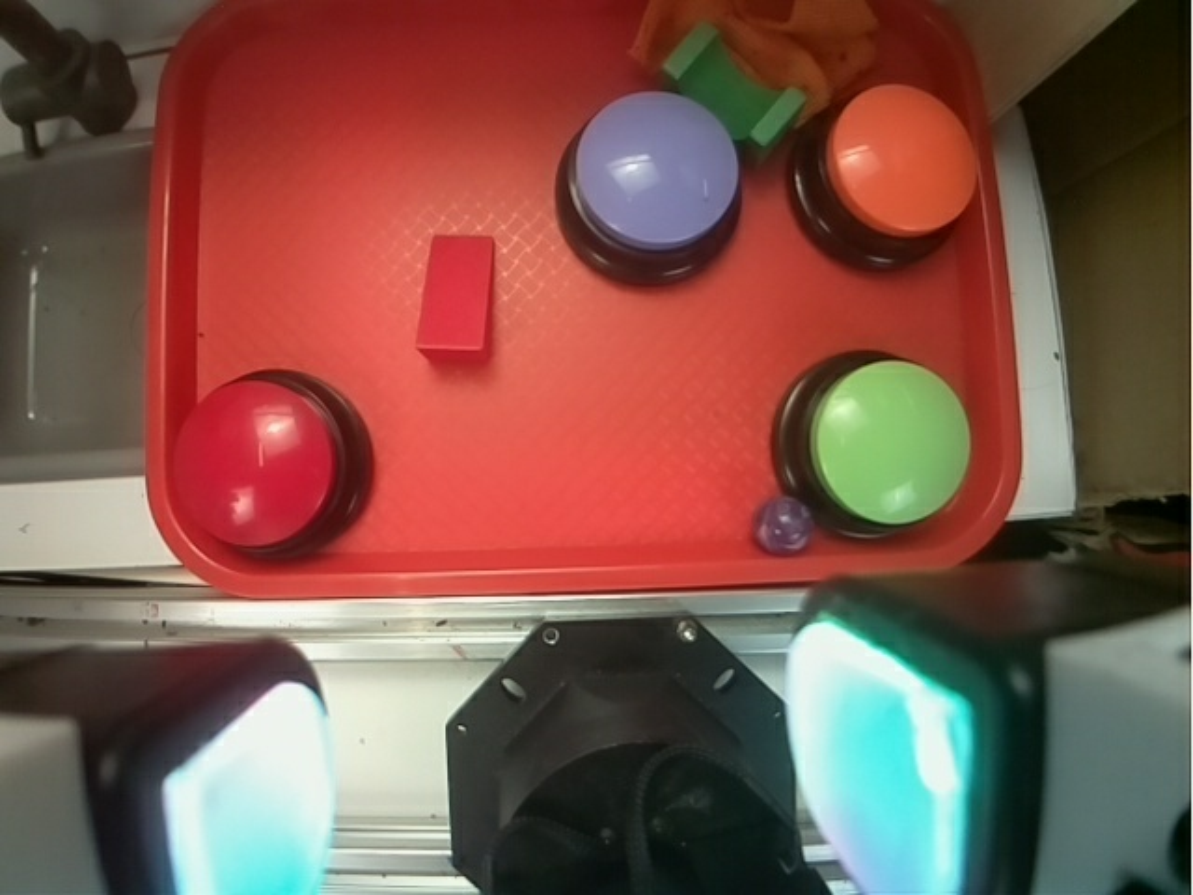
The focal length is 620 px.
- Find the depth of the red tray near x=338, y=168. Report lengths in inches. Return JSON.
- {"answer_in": 11.5}
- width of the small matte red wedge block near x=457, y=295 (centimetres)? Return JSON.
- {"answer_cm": 3.1}
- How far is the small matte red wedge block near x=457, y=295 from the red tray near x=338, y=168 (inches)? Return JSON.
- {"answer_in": 3.7}
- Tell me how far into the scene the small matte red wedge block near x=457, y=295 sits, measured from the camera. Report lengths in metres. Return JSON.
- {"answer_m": 0.273}
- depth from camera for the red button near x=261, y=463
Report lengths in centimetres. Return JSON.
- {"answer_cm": 25.6}
